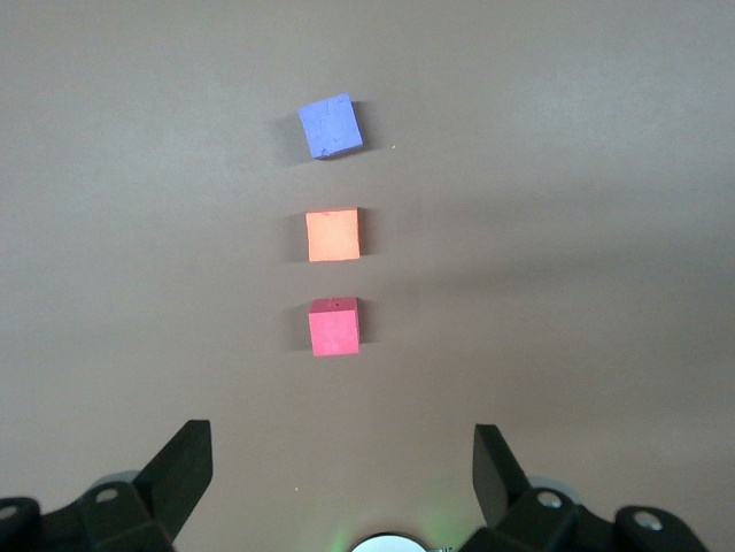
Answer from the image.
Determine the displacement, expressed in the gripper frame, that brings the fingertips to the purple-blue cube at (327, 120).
Left by 4.0 cm; up by 21.6 cm; forward by 37.0 cm.

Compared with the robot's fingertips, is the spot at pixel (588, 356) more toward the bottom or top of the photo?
Top.

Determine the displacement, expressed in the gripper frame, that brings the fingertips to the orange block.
Left by 4.0 cm; up by 9.1 cm; forward by 38.9 cm.

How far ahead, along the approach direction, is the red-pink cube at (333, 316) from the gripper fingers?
40.6 cm.

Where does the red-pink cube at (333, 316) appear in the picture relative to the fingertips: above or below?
Above.

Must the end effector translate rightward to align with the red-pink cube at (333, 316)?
Nope.

